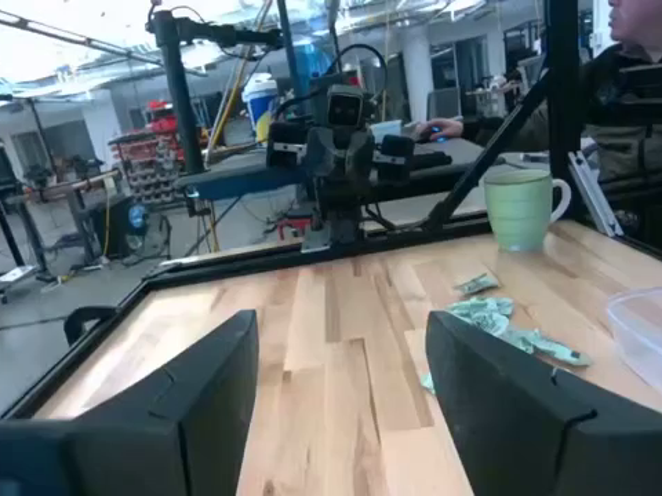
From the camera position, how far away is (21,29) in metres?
3.293

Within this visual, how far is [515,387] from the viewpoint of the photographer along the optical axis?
0.232ft

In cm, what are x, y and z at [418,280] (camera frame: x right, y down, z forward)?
(10.4, 3.9, 54.3)

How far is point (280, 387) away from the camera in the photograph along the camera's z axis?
1.286 ft

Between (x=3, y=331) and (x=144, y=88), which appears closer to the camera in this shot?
(x=3, y=331)

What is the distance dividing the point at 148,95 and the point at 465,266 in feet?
13.113

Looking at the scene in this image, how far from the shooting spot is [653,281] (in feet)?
1.491

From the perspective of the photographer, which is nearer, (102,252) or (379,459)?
(379,459)

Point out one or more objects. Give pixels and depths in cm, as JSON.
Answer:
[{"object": "table", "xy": [327, 372], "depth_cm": 40.0}]

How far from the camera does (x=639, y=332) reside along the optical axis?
1.131 feet

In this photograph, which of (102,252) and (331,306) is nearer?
(331,306)

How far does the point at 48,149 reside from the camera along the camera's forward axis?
12.003 ft

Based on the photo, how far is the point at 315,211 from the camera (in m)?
0.737

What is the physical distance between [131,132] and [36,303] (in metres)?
1.531

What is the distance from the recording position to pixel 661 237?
74.1 cm

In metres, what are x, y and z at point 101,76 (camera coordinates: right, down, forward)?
(-1.978, -1.479, 3.717)

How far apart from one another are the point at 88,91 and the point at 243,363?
14.415 feet

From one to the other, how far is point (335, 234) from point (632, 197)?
1.553ft
